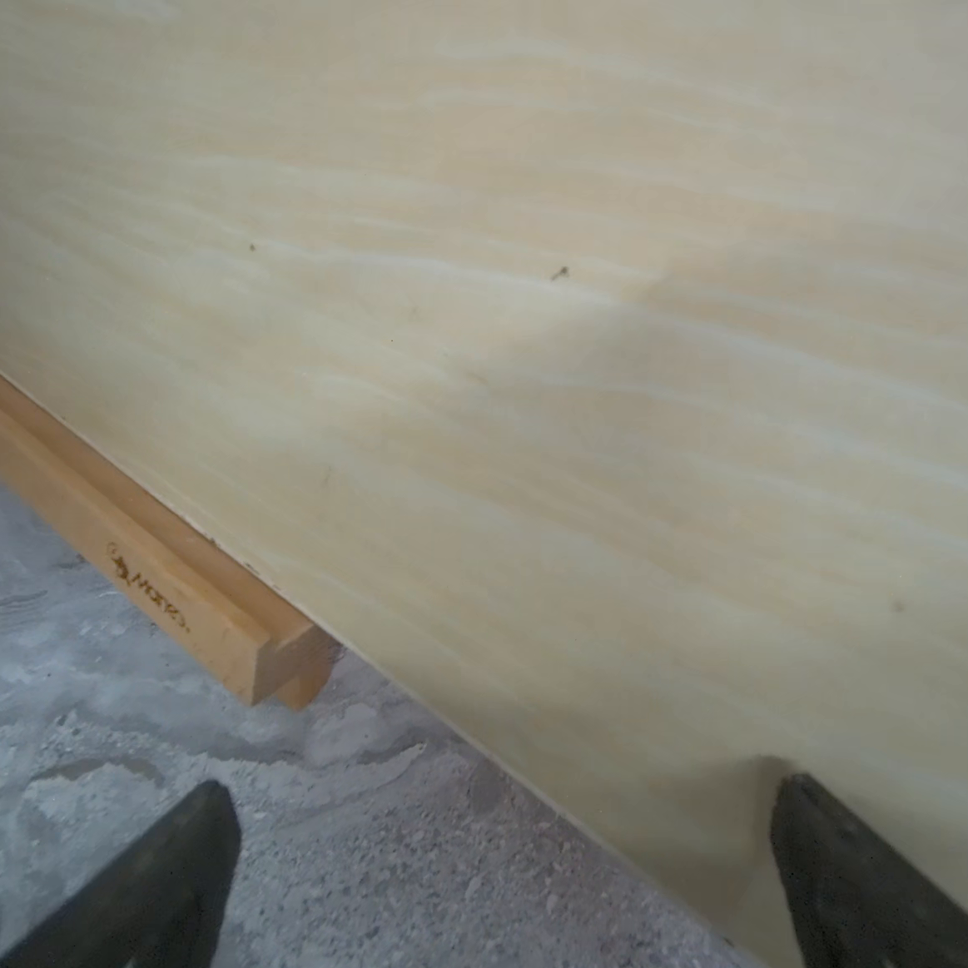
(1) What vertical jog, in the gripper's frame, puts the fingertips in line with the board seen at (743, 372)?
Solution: 67 mm up
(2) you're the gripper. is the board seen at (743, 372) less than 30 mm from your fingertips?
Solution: no
